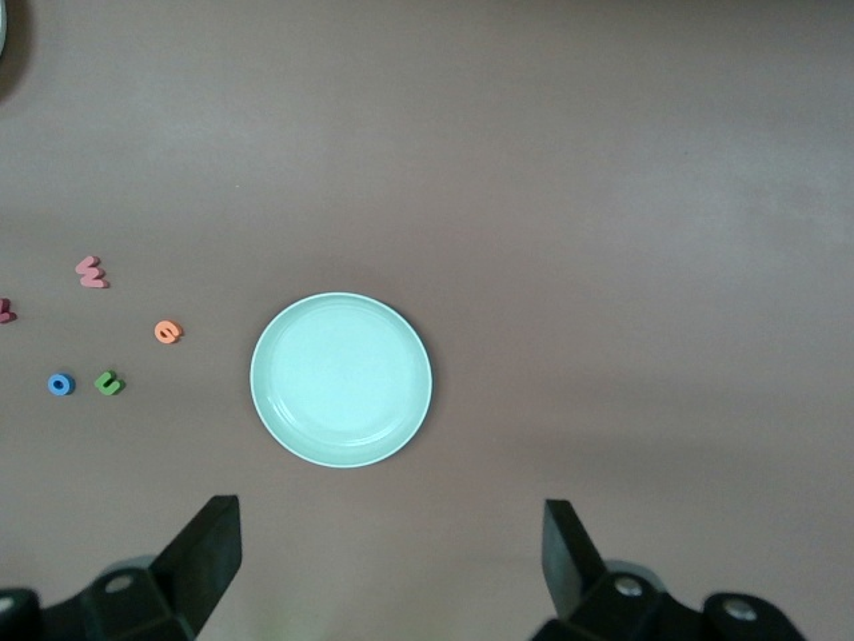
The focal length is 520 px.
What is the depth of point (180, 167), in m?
0.553
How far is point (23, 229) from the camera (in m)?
0.568
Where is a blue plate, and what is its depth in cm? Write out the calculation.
Pixel: (339, 377)
Endpoints: (277, 316), (404, 444)
Size in pixels = √((404 - 277)² + (444 - 316)²) = 180 px
True size ≈ 19.8 cm
Depth = focal length · true size / size in pixels = 520 · 19.8 / 180 = 57.2 cm
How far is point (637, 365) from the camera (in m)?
0.580
